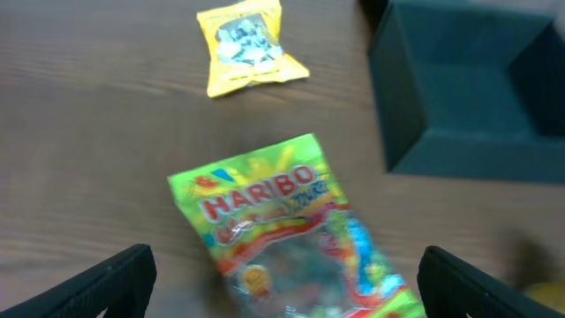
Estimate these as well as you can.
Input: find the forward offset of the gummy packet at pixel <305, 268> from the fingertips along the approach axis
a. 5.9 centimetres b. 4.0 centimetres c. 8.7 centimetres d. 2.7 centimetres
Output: c
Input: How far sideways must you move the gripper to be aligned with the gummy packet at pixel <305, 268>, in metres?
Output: 0.016 metres to the right.
